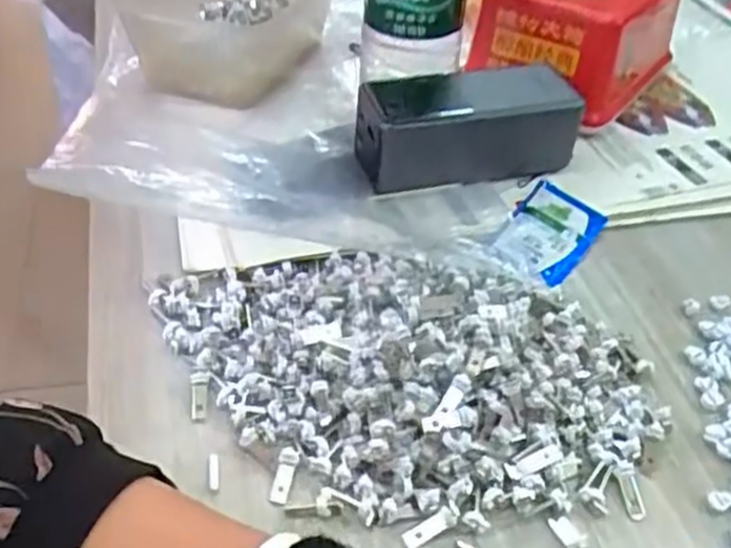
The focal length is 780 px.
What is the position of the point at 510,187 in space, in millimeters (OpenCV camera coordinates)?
(87, -52, 467)

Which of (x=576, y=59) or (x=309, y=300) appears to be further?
(x=576, y=59)

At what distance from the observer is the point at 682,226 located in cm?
45.6

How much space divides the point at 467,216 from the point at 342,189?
7.2 cm

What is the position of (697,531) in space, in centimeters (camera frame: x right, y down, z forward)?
(13.5, 10.5, 32.0)

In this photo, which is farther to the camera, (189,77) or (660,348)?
(189,77)

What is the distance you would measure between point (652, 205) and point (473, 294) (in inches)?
6.19

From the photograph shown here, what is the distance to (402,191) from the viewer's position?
45.3 cm

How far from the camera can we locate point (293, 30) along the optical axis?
51.7 cm

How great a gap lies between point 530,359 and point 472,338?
1.21 inches

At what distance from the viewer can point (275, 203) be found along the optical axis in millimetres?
387

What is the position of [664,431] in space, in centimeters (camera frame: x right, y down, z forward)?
(13.2, 7.0, 34.7)

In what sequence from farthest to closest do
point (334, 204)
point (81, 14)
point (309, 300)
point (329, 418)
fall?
point (81, 14)
point (334, 204)
point (309, 300)
point (329, 418)

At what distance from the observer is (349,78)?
0.549m

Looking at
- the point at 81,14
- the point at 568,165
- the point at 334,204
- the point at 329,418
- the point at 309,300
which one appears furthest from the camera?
the point at 81,14

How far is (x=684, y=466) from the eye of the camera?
0.340 meters

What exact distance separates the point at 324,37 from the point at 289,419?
1.108 ft

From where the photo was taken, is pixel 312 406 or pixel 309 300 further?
pixel 309 300

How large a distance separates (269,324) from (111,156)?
0.362ft

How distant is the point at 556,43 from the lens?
48.8 cm

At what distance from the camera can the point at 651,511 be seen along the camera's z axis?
32.6 cm

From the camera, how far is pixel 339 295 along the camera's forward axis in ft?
1.234

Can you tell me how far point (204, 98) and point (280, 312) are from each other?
20.6cm
